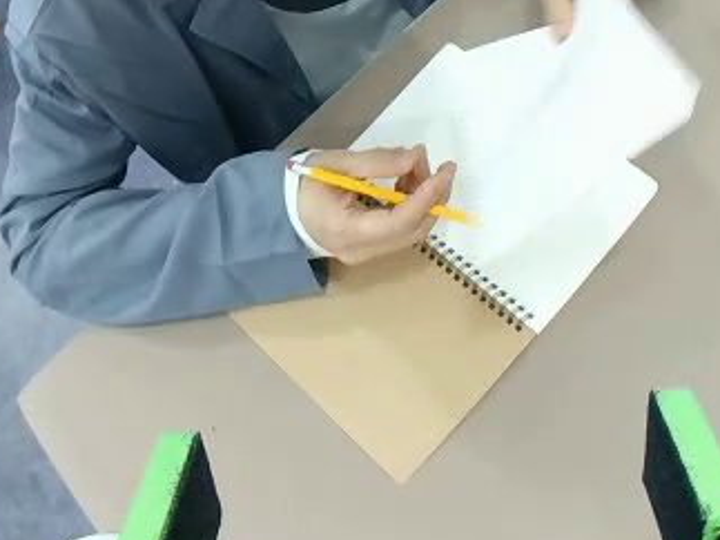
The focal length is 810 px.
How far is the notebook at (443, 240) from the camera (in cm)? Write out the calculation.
Real size: about 35.3 cm
Edge pixels: (307, 393), (644, 18)
Size in pixels = sqrt((644 - 307)^2 + (393 - 18)^2) = 504 px
Distance = focal length * real size / size in pixels = 810 * 35.3 / 504 = 56.7 cm
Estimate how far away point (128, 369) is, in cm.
61.6
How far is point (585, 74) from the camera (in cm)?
53.1
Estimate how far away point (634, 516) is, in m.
0.481
